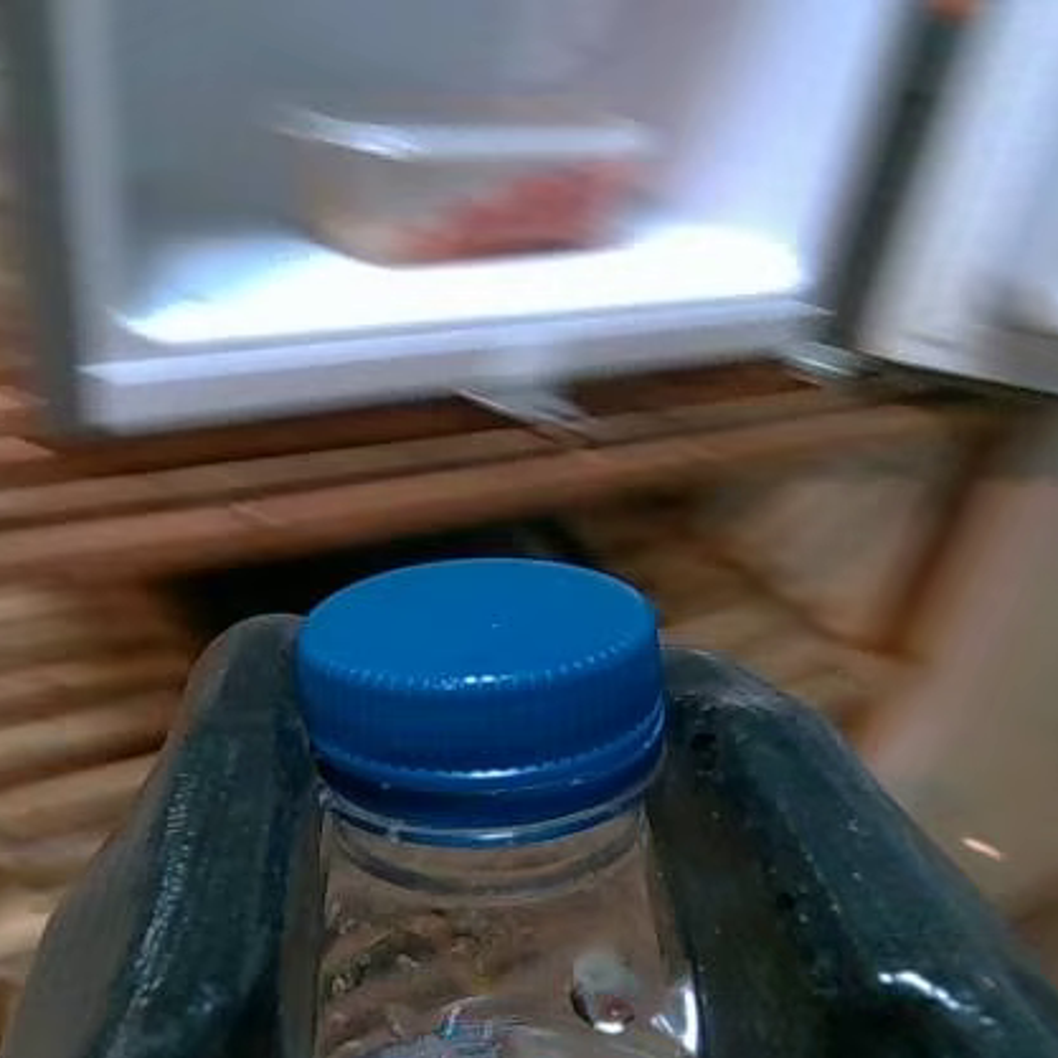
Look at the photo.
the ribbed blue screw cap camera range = 70 mm
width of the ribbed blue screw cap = 27 mm
